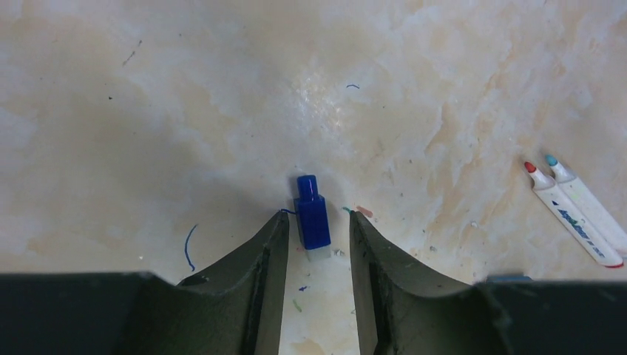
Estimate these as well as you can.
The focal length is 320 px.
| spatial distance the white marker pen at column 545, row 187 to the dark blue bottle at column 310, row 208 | 0.14 m |
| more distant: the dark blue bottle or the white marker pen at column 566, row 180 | The white marker pen |
